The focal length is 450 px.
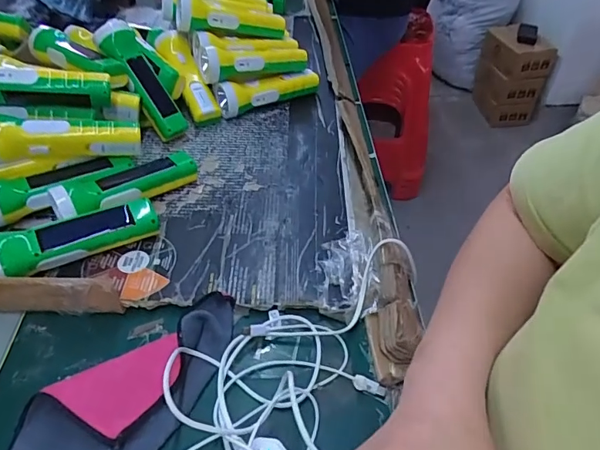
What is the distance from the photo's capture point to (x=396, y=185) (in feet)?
5.57

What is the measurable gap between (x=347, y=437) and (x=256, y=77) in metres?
0.52

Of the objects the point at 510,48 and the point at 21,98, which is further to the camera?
the point at 510,48

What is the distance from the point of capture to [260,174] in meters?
0.60

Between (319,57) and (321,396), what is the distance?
0.60 metres

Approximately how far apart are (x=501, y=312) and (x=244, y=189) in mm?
347

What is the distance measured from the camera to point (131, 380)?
392 millimetres

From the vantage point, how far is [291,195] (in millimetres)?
565

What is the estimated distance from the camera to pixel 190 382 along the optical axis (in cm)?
39.7

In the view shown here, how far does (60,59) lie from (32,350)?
40.4cm

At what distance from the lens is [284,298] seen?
0.46m

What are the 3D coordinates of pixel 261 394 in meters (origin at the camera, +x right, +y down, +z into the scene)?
(-0.035, 0.152, 0.404)

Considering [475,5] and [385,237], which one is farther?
[475,5]

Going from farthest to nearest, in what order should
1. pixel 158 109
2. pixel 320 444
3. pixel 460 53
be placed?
pixel 460 53
pixel 158 109
pixel 320 444

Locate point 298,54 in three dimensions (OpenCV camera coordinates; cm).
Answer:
(-0.3, -27.2, 72.0)

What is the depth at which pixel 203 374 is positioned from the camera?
1.327ft

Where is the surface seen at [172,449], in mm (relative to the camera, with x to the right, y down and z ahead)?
(-102, 179, 360)

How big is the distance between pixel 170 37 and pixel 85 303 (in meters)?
0.46

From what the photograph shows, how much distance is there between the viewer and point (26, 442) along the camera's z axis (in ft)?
1.16

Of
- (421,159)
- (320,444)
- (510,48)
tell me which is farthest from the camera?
(510,48)

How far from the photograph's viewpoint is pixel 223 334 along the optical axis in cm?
42.5

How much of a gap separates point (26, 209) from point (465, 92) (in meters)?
2.09

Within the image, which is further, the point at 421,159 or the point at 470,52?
the point at 470,52
